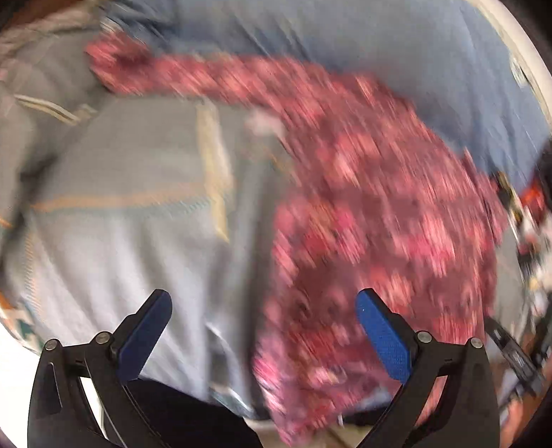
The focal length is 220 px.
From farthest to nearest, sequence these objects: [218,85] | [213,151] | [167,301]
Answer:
[218,85], [213,151], [167,301]

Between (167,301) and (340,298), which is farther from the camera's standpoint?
(340,298)

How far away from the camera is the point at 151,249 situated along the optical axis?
141mm

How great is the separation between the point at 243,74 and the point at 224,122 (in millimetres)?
108

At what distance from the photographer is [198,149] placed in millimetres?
182

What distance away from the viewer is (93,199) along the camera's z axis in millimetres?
147

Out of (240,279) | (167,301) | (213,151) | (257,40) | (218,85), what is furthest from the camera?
(257,40)

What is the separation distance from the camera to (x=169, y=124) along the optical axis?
7.66 inches

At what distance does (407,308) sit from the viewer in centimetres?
15.6

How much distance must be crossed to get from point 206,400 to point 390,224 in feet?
0.720

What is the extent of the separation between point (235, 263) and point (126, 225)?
0.095 meters

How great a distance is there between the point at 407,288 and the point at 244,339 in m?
0.146

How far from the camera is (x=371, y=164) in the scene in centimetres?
21.2

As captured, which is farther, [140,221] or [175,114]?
[175,114]

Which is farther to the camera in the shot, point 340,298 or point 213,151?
point 213,151

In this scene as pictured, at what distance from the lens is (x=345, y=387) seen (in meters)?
0.122

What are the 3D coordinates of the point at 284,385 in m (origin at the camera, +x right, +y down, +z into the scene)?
(0.007, 0.108, 0.116)

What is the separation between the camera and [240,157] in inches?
7.18

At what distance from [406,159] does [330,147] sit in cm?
11.9

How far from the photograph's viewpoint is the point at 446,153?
12.68 inches

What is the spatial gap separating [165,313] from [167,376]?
0.246 ft

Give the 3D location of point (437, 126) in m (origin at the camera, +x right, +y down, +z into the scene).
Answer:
(0.383, -0.230, 0.371)

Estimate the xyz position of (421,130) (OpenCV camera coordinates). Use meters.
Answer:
(0.298, -0.191, 0.343)
